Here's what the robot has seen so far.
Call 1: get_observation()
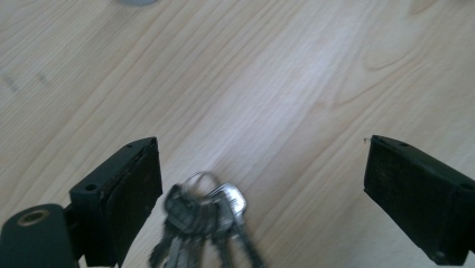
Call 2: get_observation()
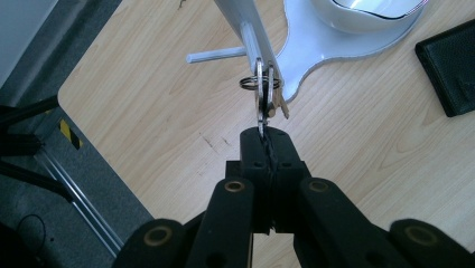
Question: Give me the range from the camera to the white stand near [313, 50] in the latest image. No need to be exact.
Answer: around 313 millimetres

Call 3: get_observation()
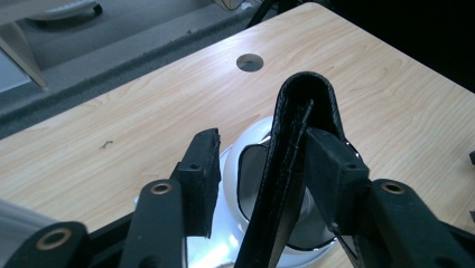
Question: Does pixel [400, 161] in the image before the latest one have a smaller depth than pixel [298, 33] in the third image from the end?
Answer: no

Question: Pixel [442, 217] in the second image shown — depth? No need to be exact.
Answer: around 278 millimetres

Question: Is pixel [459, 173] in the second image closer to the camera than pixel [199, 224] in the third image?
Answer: no

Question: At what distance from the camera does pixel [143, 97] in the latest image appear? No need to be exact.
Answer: around 395 millimetres

